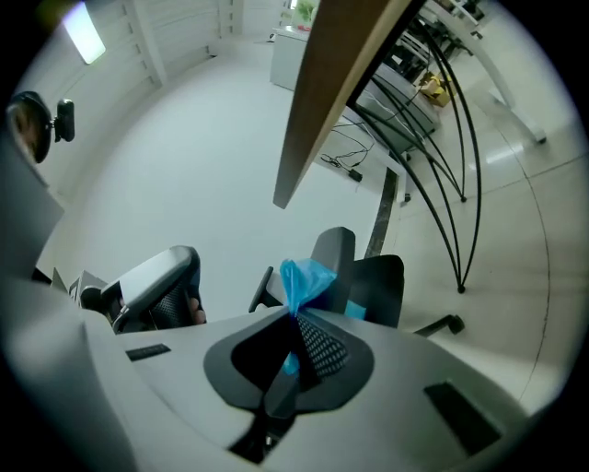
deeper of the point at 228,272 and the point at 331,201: point at 331,201
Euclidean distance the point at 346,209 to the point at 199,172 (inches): 38.0
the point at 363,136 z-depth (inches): 39.0
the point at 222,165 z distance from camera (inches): 29.4
